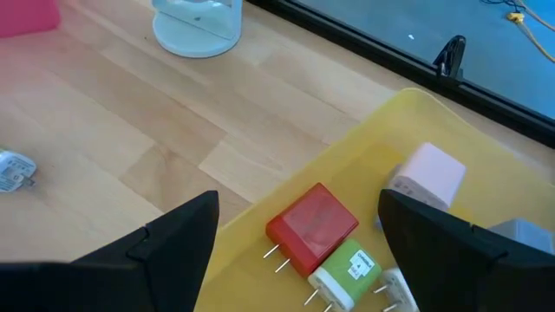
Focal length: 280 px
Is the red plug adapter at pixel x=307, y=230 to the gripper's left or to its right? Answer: right
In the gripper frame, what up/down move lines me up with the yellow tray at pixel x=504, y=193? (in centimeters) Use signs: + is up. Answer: -7.5
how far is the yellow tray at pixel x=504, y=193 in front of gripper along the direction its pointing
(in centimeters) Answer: 14.7
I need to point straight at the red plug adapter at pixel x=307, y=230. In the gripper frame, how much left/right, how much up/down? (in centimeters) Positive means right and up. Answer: 1.1, -6.6
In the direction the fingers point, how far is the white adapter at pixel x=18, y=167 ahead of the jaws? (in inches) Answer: 4.0
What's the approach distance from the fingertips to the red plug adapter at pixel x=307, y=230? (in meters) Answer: 0.076
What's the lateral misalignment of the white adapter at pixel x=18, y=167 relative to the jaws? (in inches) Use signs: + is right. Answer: -8.3
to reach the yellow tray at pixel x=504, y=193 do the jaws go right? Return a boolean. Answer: true
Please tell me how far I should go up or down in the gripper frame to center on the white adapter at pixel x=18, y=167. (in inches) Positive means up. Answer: -1.1
